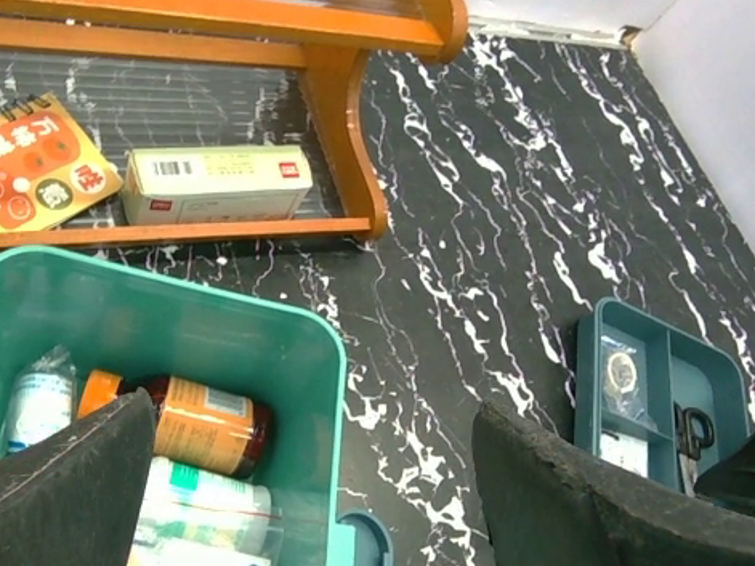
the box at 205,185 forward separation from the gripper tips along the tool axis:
23.5 centimetres
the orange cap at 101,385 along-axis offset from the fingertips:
10.8 centimetres
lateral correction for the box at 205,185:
left
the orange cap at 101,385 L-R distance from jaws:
11.1 centimetres left
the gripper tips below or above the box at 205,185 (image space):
below
